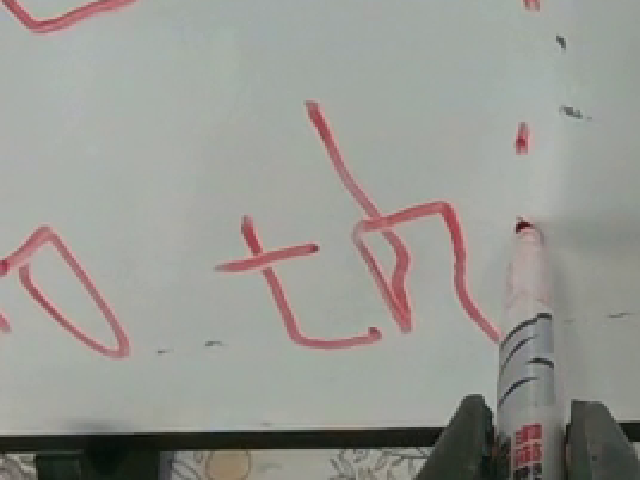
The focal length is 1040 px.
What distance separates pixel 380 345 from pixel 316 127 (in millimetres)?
53

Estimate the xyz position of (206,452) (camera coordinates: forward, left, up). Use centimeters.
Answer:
(28.5, 2.9, -5.7)

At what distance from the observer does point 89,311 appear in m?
0.244

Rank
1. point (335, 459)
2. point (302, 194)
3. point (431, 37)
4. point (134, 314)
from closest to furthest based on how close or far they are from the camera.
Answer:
point (431, 37) < point (302, 194) < point (134, 314) < point (335, 459)

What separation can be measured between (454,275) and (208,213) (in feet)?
0.167

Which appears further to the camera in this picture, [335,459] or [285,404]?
[335,459]

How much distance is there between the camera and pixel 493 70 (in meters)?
0.180

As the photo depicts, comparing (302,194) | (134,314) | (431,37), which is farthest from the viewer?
(134,314)

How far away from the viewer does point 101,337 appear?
24.8cm

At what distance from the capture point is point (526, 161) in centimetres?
18.8

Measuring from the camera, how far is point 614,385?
211 mm

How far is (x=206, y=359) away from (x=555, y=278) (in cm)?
8.5

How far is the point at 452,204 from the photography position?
0.198 m

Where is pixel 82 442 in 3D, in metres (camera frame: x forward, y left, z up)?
(0.272, 0.057, -0.051)

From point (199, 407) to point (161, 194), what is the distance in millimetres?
59

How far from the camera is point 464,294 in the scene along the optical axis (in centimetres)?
21.0

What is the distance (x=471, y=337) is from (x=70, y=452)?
0.105 m

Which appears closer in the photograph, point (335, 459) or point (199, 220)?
point (199, 220)

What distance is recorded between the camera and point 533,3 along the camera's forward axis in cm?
17.1

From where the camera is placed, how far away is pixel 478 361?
219mm

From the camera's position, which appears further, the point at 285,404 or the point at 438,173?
the point at 285,404

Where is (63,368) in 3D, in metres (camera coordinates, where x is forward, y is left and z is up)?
(0.258, 0.058, -0.031)

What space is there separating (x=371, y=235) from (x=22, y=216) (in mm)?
75
